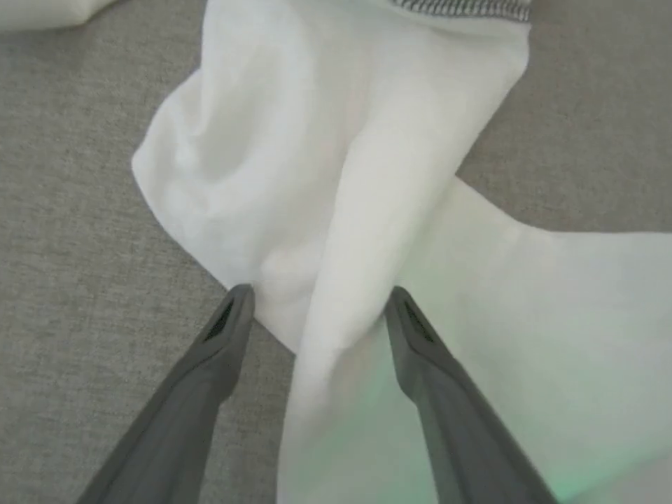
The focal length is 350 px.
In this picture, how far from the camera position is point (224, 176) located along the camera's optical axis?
0.319 feet

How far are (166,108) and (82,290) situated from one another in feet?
0.191

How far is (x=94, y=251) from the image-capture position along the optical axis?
3.86 inches

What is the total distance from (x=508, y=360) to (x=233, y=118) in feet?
0.386

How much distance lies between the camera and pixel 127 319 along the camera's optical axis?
96mm

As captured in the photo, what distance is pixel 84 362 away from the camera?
3.61 inches

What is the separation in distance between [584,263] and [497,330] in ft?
0.146

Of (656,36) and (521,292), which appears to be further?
(656,36)

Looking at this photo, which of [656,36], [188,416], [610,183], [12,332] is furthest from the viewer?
[656,36]

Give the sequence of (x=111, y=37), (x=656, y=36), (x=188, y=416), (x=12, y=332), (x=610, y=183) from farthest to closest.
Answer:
1. (x=656, y=36)
2. (x=610, y=183)
3. (x=111, y=37)
4. (x=12, y=332)
5. (x=188, y=416)

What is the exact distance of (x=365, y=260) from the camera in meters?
0.096

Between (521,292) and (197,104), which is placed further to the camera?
(521,292)

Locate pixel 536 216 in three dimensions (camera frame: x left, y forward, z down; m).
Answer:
(-0.076, 0.134, -0.013)

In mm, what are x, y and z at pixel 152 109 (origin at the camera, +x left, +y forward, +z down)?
(62, 112, -48)

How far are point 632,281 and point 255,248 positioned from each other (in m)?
0.140

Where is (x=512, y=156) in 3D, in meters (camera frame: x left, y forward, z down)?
(-0.070, 0.140, -0.038)

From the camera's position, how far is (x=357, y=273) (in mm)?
95

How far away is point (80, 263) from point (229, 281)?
44mm

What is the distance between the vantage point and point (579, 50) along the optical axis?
171 millimetres

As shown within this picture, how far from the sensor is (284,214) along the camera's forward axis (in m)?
0.097

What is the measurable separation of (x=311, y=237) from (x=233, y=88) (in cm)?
4.8

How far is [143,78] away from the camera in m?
0.114

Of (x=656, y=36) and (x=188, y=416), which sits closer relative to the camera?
(x=188, y=416)
